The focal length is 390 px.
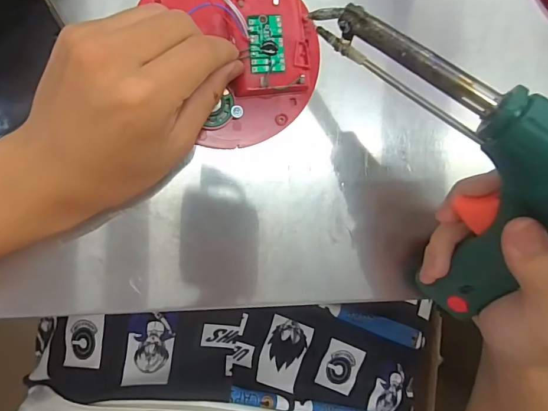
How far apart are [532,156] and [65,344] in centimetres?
37.6

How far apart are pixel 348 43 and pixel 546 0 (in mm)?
206

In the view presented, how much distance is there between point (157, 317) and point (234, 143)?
0.201 metres

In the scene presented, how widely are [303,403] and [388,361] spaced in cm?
10.6

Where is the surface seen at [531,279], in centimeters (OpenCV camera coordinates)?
(11.7, 3.3, 19.3)

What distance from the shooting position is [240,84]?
0.770ft

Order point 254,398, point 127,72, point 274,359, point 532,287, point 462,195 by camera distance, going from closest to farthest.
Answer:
point 127,72, point 532,287, point 462,195, point 254,398, point 274,359

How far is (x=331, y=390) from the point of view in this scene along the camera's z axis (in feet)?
1.340

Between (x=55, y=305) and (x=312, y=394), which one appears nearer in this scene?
(x=55, y=305)

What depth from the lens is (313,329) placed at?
1.327 feet

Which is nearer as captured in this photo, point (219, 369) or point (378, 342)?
point (219, 369)

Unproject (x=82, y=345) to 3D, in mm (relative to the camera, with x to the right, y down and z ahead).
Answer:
(-172, 122, 351)

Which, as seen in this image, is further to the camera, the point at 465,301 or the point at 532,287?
the point at 465,301

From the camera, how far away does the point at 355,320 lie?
412 mm

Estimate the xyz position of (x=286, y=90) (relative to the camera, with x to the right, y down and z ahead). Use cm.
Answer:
(0.6, -7.3, 24.1)

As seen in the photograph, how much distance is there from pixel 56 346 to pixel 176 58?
31.0cm

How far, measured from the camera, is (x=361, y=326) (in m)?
0.413

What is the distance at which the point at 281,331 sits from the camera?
398 mm

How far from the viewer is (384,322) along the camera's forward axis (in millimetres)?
420

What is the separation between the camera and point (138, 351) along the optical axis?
361mm

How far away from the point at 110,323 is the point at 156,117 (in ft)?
0.825

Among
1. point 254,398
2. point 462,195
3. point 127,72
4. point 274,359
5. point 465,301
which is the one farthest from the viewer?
point 274,359

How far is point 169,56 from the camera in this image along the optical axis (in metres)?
0.170
